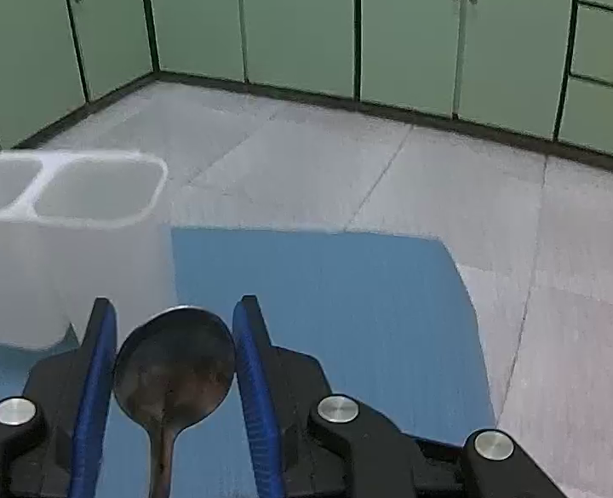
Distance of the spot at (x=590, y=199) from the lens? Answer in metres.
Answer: Approximately 1.44 metres.
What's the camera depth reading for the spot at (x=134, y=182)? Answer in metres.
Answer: 0.31 metres, roughly.
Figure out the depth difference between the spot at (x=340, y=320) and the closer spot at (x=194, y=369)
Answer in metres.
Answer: 0.26 metres more distance.
